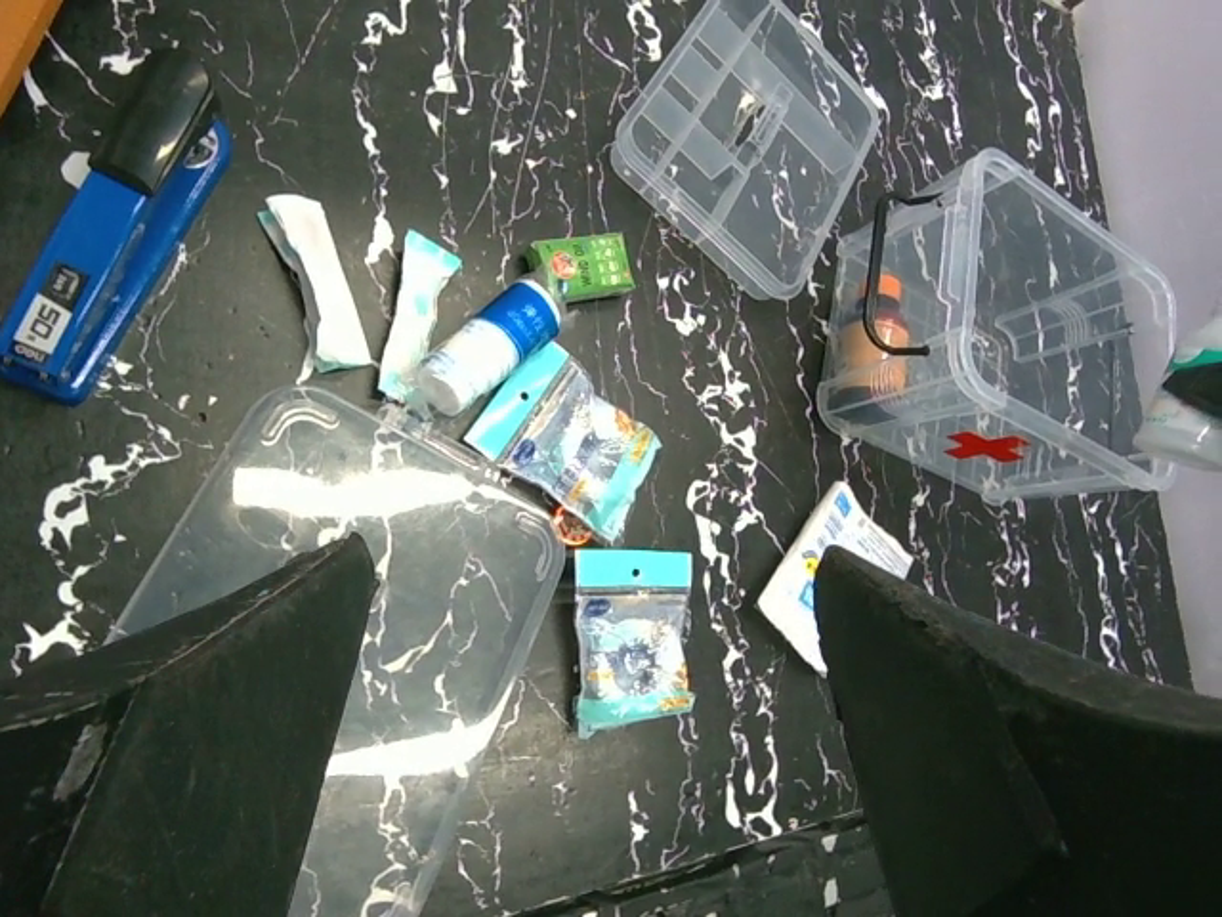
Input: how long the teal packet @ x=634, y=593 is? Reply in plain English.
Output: 3.5 in.
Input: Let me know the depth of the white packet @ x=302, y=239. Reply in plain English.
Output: I'd say 14.0 in.
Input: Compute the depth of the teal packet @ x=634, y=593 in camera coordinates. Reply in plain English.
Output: 16.2 in, roughly.
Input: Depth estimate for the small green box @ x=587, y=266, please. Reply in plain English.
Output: The small green box @ x=587, y=266 sits about 16.5 in away.
